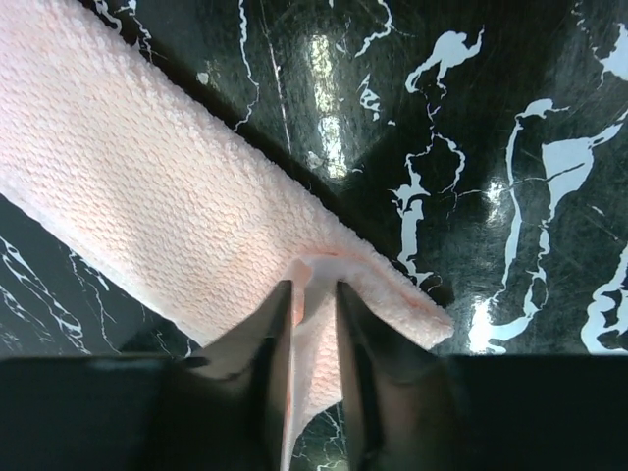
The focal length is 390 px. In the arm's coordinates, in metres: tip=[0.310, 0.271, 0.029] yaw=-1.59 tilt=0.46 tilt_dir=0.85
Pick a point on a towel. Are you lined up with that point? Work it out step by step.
Towel: at (138, 179)
Going straight down, the gripper lands at: (313, 289)
Offset right in the picture ≈ -0.076 m
Offset up in the picture ≈ 0.035 m
Picture right, in the arm's axes = (cos(yaw), sin(yaw)) = (cos(-1.59), sin(-1.59)) = (-0.019, -1.000)
Picture up, in the arm's axes = (-sin(yaw), cos(yaw)) = (1.000, -0.019)
Move = offset right × picture right + offset up × picture up = -0.076 × (-0.019, -1.000) + 0.035 × (1.000, -0.019) = (0.036, 0.075) m
Target = tip + move = (0.310, 0.271) + (0.036, 0.075) = (0.346, 0.346) m
Distance to move = √(0.036² + 0.075²) = 0.083 m
Lined up (within 0.02 m)? 0.083 ≥ 0.02, so no
